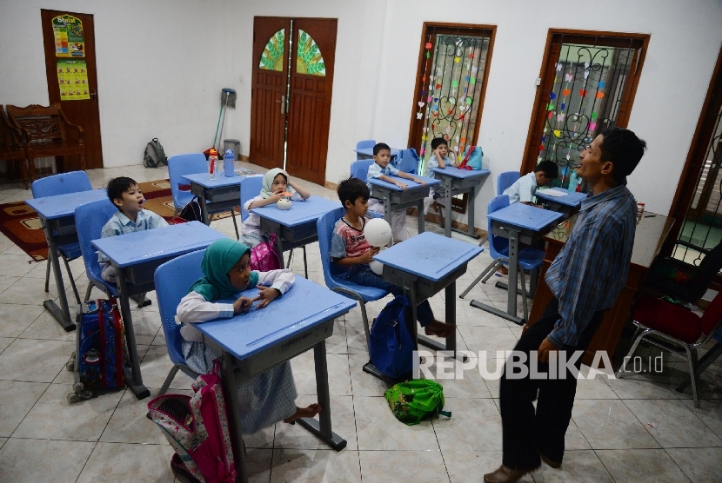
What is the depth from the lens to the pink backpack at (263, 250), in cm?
276.4
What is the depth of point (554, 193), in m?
4.328
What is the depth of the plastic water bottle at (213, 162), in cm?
393.4
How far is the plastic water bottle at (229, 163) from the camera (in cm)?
394.9
